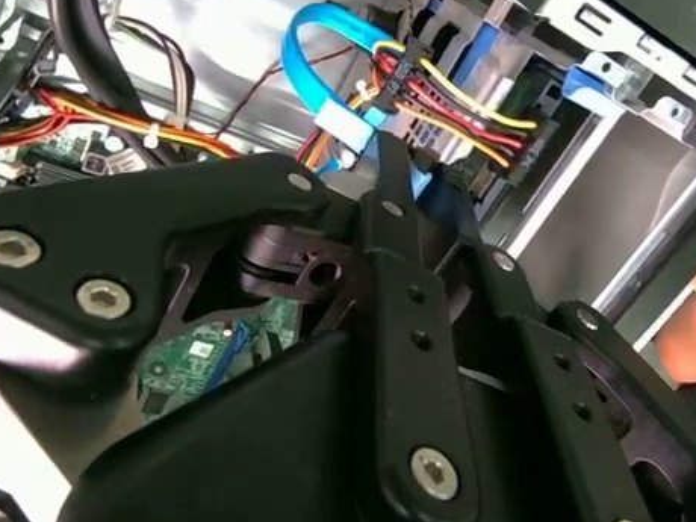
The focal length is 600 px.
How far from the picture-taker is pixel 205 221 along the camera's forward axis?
8.9 centimetres

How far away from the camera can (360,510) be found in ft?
0.211

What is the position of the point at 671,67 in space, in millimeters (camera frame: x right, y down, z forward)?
(99, -59, 175)

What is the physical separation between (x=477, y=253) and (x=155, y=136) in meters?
0.147

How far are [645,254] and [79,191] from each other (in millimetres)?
206

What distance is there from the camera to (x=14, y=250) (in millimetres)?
70

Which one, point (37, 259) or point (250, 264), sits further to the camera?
point (250, 264)

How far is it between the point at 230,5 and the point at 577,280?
21.6 cm

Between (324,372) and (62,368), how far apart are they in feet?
0.103

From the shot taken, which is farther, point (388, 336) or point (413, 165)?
point (413, 165)

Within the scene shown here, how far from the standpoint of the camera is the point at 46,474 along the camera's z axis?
0.065 meters

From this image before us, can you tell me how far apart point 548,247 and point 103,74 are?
0.213 m

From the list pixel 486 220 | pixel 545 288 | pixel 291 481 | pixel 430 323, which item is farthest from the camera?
pixel 545 288

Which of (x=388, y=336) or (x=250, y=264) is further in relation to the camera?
(x=250, y=264)

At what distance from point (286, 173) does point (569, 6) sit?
0.101m

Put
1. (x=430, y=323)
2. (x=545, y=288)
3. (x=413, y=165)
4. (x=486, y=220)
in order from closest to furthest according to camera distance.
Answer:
(x=430, y=323) < (x=413, y=165) < (x=486, y=220) < (x=545, y=288)

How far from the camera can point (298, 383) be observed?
0.077 meters

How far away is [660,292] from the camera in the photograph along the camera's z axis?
22.6 cm

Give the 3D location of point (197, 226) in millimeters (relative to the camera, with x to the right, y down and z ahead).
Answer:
(-22, -5, 88)

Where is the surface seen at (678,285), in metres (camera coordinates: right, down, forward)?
(0.127, 0.009, 0.226)

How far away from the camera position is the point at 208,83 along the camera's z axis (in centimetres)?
32.0

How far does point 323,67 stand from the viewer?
320 mm

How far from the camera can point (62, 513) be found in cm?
5.7
